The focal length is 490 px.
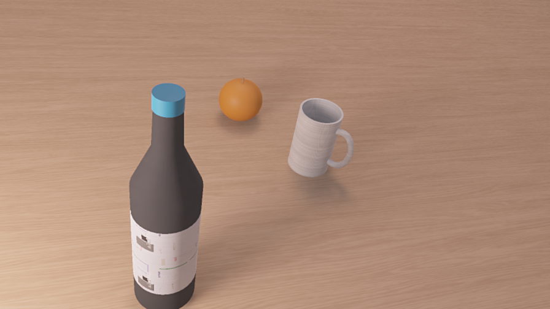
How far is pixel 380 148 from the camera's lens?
0.929 m

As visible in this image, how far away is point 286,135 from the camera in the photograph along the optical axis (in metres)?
0.912

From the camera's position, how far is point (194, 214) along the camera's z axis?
514 millimetres

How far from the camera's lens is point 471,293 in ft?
2.300

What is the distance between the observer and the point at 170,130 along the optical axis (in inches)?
17.70

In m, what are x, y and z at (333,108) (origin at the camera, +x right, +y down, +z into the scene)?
(0.097, -0.076, 0.815)

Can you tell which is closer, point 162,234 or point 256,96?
point 162,234

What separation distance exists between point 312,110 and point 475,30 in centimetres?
85.0

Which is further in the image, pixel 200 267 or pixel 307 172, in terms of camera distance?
pixel 307 172

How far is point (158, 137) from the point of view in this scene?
1.492 ft

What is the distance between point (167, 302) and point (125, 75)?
1.773ft

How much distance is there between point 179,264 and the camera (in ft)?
1.805

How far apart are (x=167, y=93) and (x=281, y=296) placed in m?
0.338

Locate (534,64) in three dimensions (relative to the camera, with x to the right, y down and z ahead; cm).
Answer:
(69.9, -24.2, 132.0)

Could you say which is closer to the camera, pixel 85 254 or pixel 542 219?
pixel 85 254

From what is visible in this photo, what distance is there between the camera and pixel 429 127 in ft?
3.312

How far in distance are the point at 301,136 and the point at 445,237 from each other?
280 mm

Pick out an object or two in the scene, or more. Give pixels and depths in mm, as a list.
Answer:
- bottle (166, 208): 484 mm
- mug (317, 138): 781 mm
